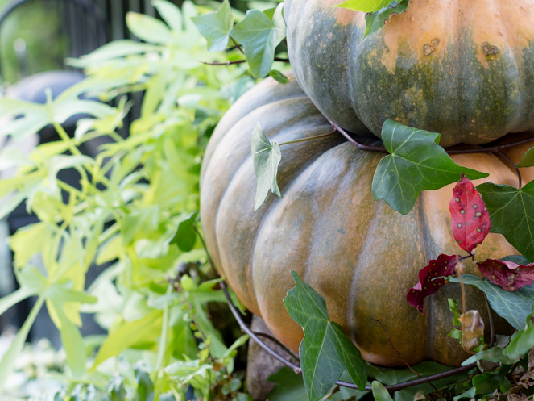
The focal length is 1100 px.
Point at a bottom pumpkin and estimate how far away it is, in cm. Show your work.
Pixel: (335, 228)
Endpoints: (208, 150), (504, 330)
Size in pixels = sqrt((504 - 208)^2 + (330 - 150)^2) = 346 px
Physical size ≈ 30.8 cm
Depth = focal length * physical size / size in pixels = 1100 * 30.8 / 346 = 97.9 cm
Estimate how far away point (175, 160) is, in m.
1.25
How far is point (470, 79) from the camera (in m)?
0.90
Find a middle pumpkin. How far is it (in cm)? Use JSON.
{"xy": [454, 39], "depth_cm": 90.2}
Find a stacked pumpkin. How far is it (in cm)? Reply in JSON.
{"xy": [432, 45], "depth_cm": 90.0}
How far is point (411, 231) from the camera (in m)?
0.94
